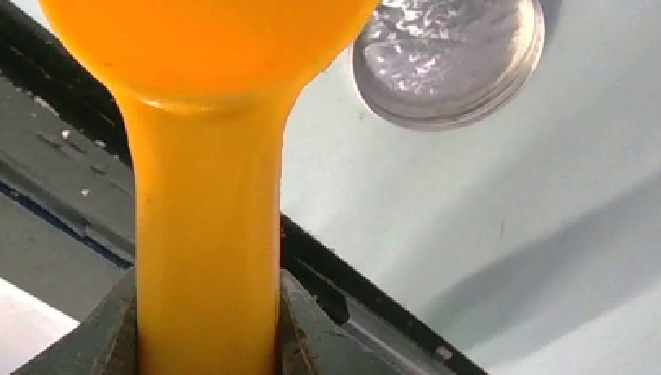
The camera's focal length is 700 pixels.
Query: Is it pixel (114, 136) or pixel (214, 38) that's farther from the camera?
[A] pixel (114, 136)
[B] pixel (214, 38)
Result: [A]
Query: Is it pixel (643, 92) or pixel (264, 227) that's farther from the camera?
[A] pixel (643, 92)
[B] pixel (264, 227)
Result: [A]
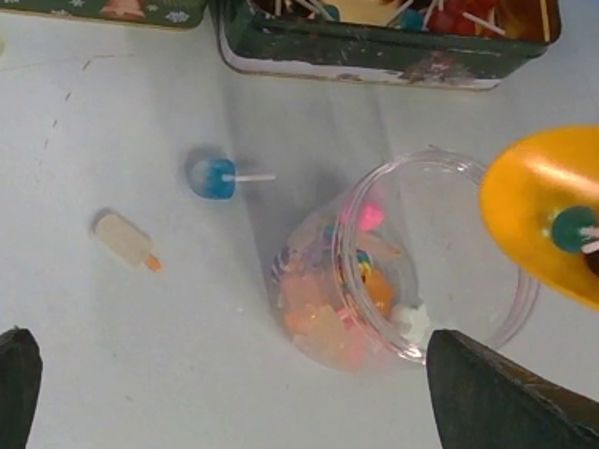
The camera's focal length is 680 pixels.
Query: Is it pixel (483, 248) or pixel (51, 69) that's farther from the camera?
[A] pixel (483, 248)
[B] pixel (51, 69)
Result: [A]
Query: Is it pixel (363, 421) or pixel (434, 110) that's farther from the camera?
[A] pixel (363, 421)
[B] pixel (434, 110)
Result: [B]
